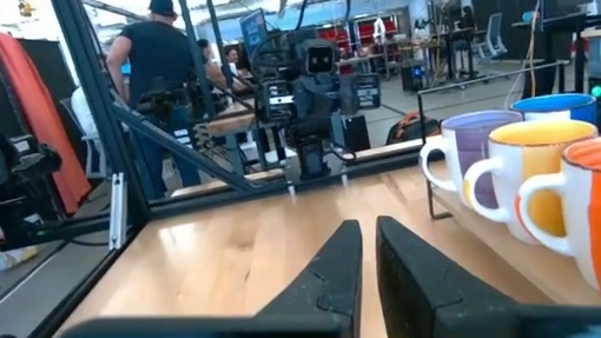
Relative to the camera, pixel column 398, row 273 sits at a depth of 0.079 m.
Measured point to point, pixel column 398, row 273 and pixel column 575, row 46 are 3.950 m apart.
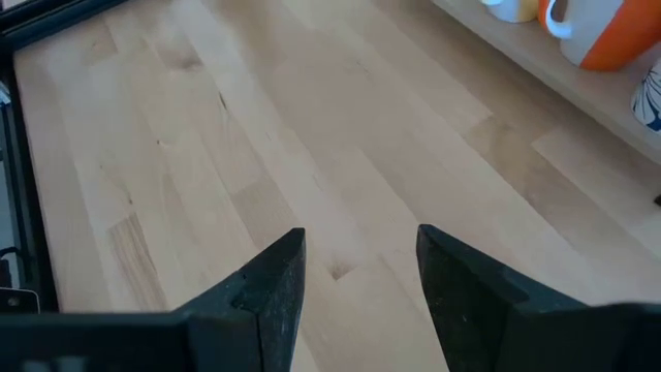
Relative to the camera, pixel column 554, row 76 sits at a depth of 0.313 m.
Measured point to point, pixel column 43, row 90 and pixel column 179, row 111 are 0.215 m apart.
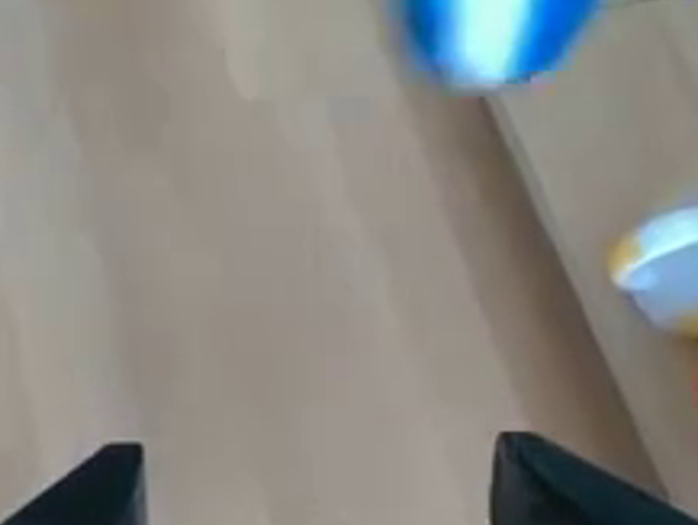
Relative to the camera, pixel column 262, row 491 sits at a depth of 0.470 m.
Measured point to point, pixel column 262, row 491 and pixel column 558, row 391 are 0.167 m apart.
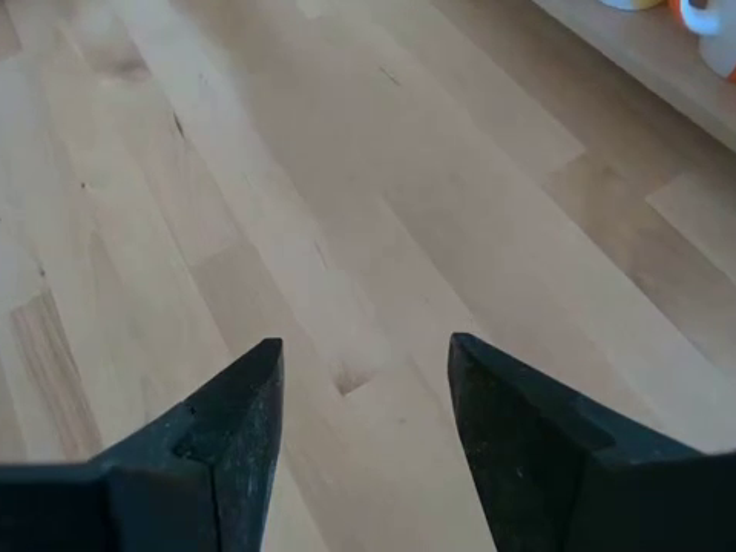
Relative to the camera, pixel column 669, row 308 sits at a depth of 0.312 m.
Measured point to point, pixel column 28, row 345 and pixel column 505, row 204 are 0.337 m apart.
